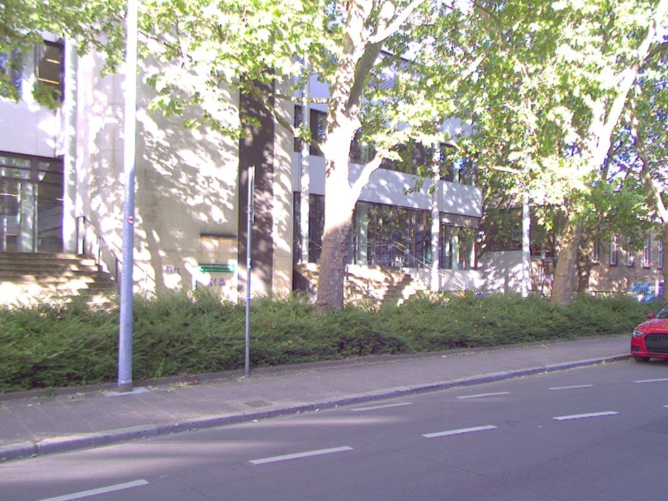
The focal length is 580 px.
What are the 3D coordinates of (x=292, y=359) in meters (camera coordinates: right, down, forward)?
(-0.72, 1.81, 10.02)

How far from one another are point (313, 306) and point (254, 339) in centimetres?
245

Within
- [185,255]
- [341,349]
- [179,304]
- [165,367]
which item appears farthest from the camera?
[185,255]

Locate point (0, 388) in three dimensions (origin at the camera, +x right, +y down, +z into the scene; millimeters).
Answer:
(-4134, 1655, 7128)

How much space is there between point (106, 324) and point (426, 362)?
579 centimetres

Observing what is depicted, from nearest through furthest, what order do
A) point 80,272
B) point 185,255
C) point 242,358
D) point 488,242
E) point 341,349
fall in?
point 242,358, point 341,349, point 80,272, point 185,255, point 488,242

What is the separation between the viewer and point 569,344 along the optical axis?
14925 millimetres

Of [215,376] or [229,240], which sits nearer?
[215,376]

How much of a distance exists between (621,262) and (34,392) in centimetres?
5410

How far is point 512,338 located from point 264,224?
8.83m

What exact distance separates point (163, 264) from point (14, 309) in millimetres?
8498

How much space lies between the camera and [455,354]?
1234 centimetres

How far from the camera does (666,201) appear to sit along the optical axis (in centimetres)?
2773

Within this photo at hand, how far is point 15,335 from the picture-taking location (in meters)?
7.79

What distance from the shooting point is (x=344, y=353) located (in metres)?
10.9

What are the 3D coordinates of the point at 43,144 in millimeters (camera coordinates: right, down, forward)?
(-9620, -3360, 19461)

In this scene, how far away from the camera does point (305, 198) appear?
21568 millimetres

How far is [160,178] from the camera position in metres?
17.0

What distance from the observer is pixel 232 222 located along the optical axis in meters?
18.5

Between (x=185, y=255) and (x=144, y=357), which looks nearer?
(x=144, y=357)

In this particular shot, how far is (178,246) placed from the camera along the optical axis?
680 inches

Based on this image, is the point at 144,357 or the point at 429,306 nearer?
the point at 144,357

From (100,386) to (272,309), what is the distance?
4224mm
